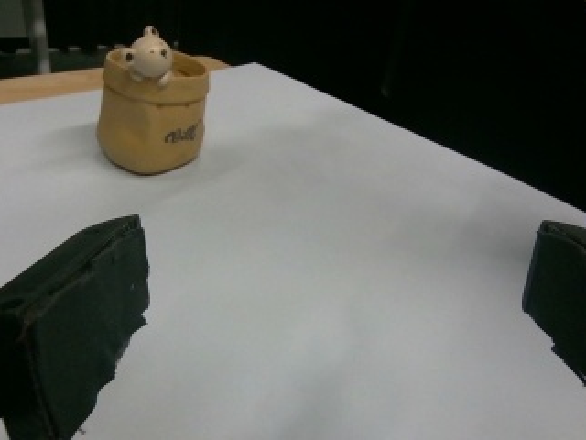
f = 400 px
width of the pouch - 7 cm
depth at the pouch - 29 cm
